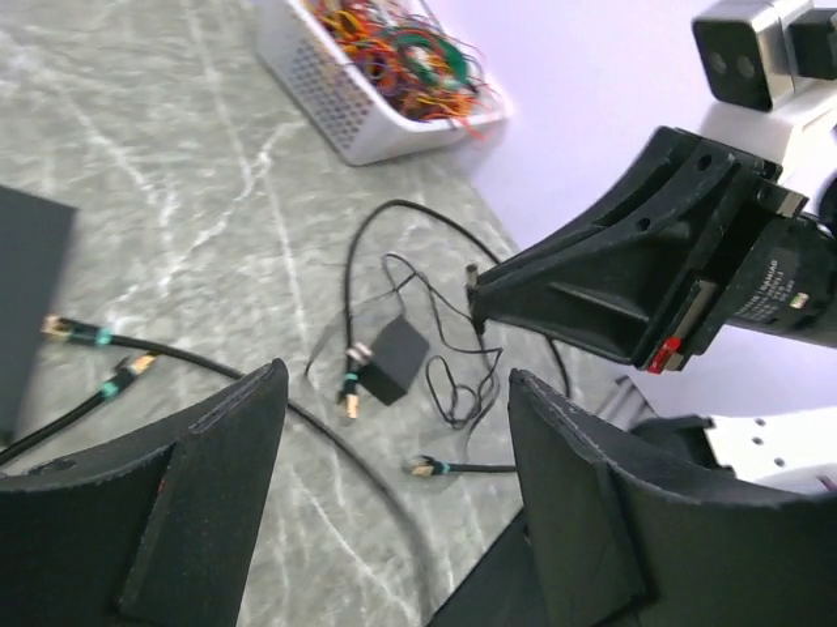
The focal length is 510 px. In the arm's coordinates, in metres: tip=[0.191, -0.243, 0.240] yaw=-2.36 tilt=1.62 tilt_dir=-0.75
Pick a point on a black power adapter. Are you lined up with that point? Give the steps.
Black power adapter: at (399, 346)
Going straight down, the gripper lands at: (158, 569)
Error right in the image ≈ 0.129 m
Error up in the image ≈ 0.203 m
Image right, in the arm's axes = (cos(yaw), sin(yaw)) = (cos(-2.36), sin(-2.36)) = (-0.710, -0.704)
Image up, in the arm's axes = (-sin(yaw), cos(yaw)) = (0.704, -0.710)
Move = error right · image right + error up · image up = 0.129 · (-0.710, -0.704) + 0.203 · (0.704, -0.710) = (0.051, -0.235) m
Target = tip + move = (0.191, -0.243) + (0.051, -0.235) = (0.242, -0.478) m
Distance to move = √(0.051² + (-0.235)²) = 0.240 m
Lined up (within 0.02 m)? 0.240 ≥ 0.02, so no
